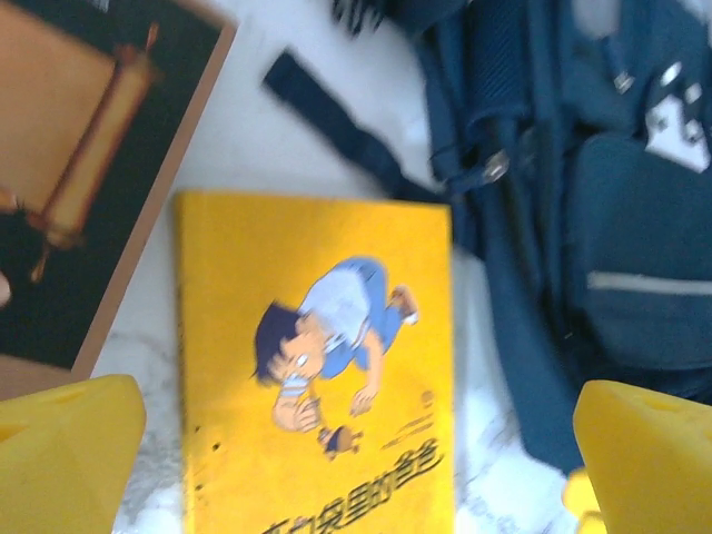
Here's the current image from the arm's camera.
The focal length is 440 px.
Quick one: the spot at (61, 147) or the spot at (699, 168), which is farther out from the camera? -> The spot at (699, 168)
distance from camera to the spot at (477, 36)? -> 24.2 cm
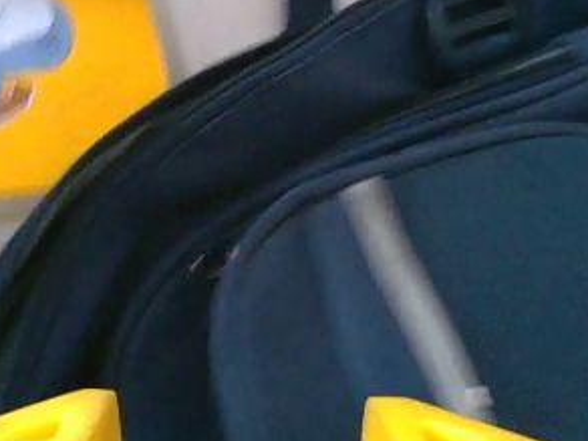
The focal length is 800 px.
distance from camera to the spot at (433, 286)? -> 20.2 cm
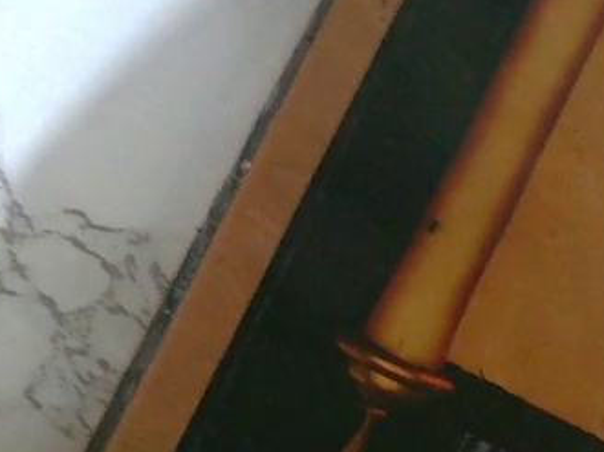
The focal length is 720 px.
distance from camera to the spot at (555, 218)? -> 9.7 cm
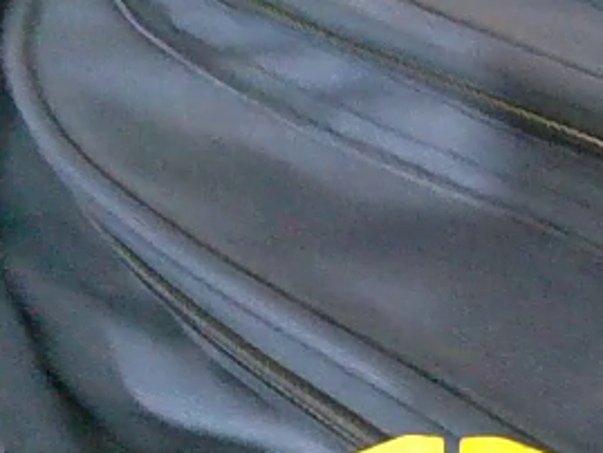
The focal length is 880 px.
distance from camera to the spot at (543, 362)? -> 14.4 cm
